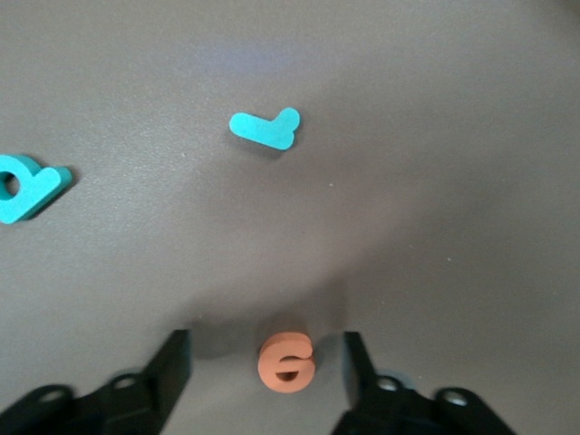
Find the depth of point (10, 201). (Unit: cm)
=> About 13.7 centimeters
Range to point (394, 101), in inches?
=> About 5.6 inches
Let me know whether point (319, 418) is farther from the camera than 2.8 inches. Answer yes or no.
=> Yes
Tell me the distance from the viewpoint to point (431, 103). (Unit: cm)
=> About 14.2 centimeters
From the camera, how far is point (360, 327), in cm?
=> About 15.8 centimeters
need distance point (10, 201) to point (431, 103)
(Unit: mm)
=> About 173 millimeters
